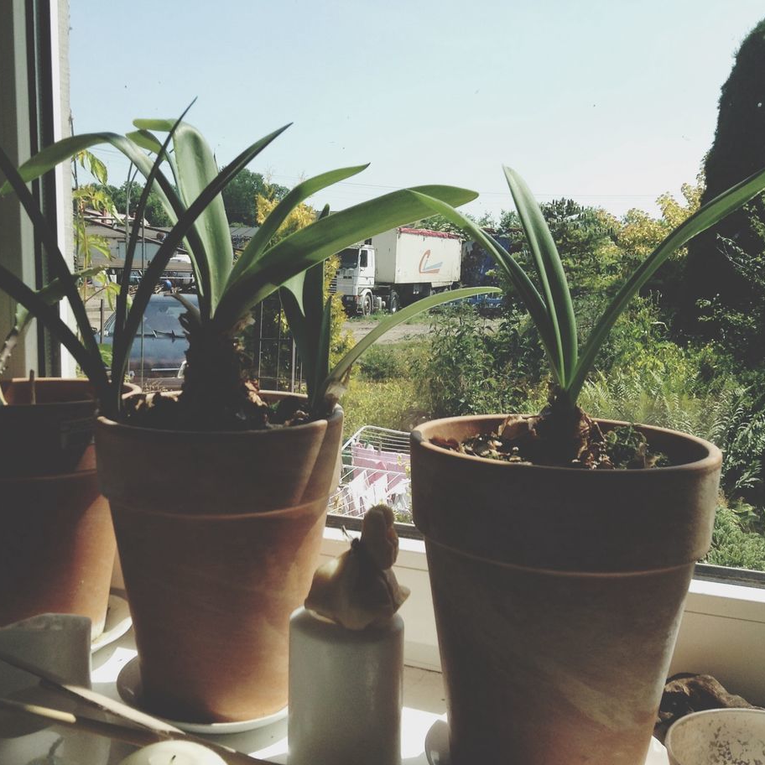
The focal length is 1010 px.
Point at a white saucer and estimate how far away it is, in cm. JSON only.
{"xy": [101, 641], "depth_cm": 70.2}
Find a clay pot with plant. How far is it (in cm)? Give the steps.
Pixel: (228, 432)
Edges: (206, 720), (253, 144)
Apparent span = √((253 − 206)² + (720 − 144)²) = 578 px
Physical span ≈ 32.8 cm
Depth = focal length × physical span ÷ apparent span = 1010 × 32.8 ÷ 578 = 57.3 cm
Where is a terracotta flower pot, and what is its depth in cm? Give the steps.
Pixel: (216, 554)
Edges: (206, 718), (264, 393)
Apparent span = √((264 − 206)² + (718 − 393)²) = 330 px
Physical span ≈ 18.5 cm
Depth = focal length × physical span ÷ apparent span = 1010 × 18.5 ÷ 330 = 56.6 cm
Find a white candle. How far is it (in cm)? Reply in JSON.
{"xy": [346, 698], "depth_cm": 53.8}
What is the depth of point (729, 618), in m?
0.630
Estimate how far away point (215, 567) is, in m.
0.563
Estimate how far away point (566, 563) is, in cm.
47.2
